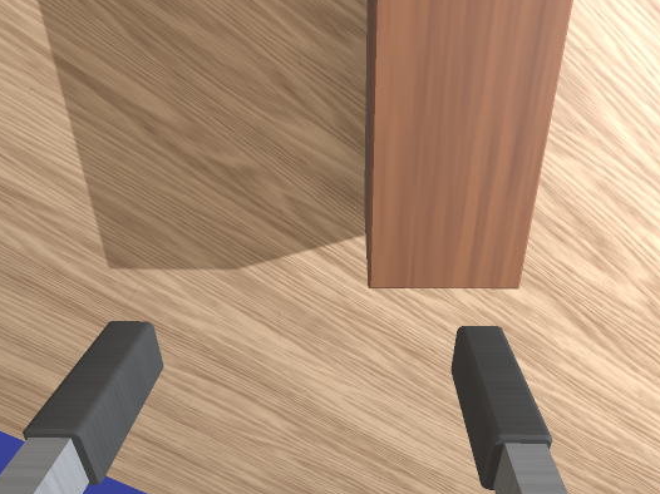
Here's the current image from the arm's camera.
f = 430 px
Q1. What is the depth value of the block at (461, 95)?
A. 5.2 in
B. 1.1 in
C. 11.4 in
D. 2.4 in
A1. A

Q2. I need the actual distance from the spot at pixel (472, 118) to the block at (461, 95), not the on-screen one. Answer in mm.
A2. 8 mm.

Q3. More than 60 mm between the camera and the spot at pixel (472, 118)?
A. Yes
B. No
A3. A

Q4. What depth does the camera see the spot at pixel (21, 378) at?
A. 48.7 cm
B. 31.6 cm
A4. B

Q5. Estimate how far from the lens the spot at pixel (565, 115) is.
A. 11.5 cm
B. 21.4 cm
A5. B

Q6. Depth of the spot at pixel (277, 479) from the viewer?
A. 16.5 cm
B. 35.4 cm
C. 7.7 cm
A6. B

